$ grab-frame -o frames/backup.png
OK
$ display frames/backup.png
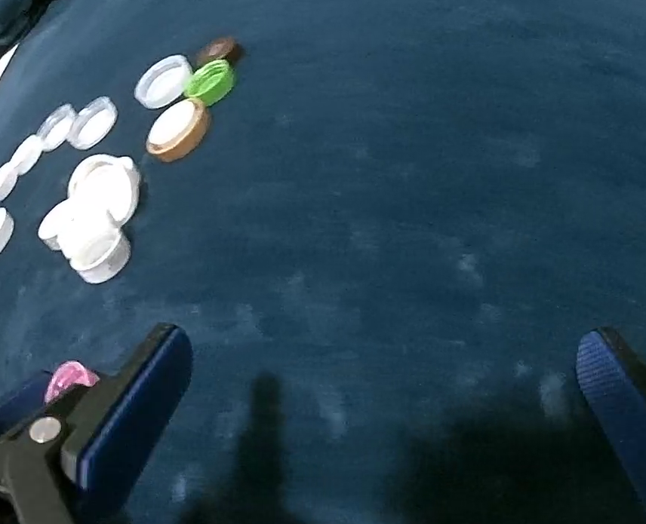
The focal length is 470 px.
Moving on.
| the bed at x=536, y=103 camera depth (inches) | 6.6 |
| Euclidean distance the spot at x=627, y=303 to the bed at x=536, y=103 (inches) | 3.7 |
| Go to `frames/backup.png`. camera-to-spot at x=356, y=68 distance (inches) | 8.7 |
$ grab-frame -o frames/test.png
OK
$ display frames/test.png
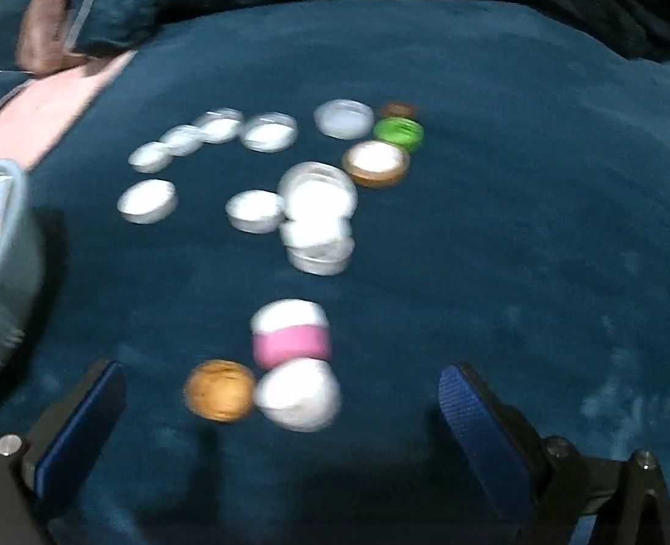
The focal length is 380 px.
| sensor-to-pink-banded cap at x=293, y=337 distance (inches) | 6.5 |
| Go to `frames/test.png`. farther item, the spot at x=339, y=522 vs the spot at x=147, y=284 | spot at x=147, y=284 |
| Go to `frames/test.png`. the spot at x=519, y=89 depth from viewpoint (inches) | 11.8 |
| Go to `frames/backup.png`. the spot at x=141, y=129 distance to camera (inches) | 10.9 |
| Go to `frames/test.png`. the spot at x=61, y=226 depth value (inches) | 10.8 |
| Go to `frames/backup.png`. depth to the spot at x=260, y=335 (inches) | 6.5 |
